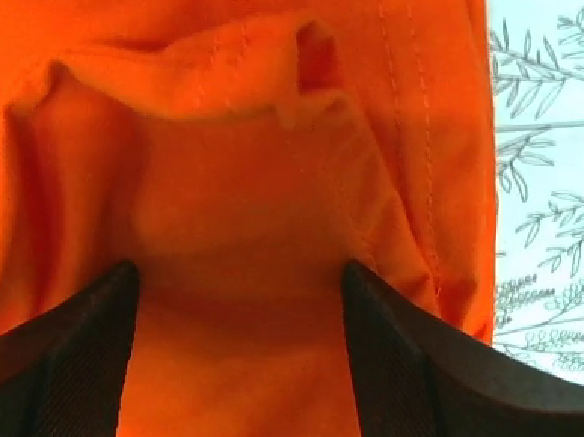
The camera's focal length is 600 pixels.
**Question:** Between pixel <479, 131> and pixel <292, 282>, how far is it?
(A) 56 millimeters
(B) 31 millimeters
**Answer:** (A) 56 millimeters

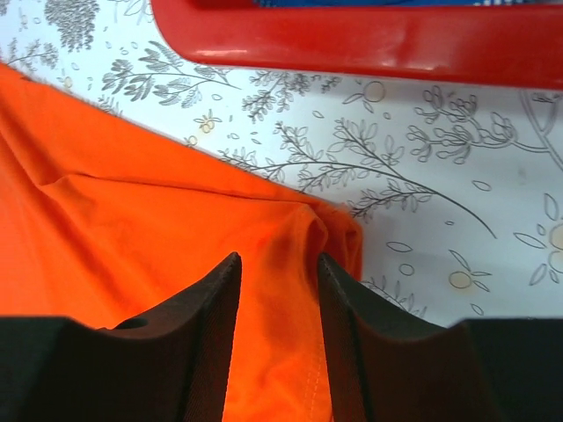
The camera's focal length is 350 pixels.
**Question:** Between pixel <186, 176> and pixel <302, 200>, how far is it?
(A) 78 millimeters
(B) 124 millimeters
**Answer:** (A) 78 millimeters

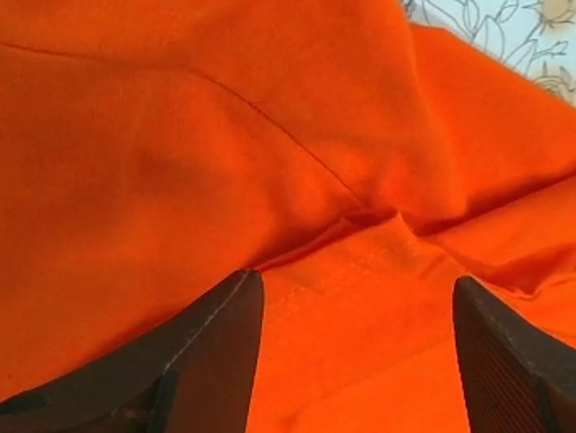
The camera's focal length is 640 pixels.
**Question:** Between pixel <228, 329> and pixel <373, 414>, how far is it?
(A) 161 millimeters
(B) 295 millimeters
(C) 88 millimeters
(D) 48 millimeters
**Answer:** (A) 161 millimeters

